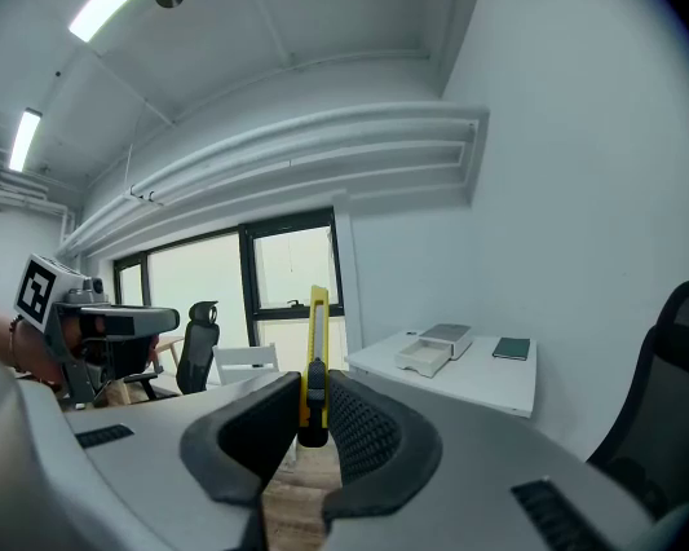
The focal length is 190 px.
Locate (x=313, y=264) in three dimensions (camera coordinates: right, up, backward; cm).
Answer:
(-27.4, 9.8, -170.9)

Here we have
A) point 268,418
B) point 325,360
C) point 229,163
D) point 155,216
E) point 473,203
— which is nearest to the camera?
point 268,418

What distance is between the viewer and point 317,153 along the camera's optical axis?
44.83 inches

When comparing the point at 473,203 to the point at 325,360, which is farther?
the point at 473,203

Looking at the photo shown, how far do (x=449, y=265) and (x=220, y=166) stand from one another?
175.6 centimetres

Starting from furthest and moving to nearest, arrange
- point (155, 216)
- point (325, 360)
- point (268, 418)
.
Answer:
point (155, 216) > point (325, 360) > point (268, 418)

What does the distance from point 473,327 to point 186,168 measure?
228.1 centimetres

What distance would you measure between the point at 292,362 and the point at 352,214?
144.2 centimetres

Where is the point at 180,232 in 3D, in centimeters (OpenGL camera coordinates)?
(-159.5, 43.3, -149.9)

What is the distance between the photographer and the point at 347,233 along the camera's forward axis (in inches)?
53.60

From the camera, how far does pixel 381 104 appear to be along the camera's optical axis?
0.84 m

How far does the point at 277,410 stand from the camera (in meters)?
0.08

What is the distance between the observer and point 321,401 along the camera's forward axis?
10.1cm

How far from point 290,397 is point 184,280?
2496 millimetres

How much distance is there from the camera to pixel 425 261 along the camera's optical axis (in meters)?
1.35

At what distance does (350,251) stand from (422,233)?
20.75 inches

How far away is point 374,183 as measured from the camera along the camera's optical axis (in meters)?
1.38

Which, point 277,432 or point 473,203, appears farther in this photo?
point 473,203

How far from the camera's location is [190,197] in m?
1.35

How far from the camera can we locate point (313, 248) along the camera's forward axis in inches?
67.04

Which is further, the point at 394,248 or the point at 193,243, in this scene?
the point at 193,243

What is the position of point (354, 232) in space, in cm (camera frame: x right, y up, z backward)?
(7.7, 31.2, -139.4)

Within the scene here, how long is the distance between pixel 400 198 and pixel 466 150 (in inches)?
24.27
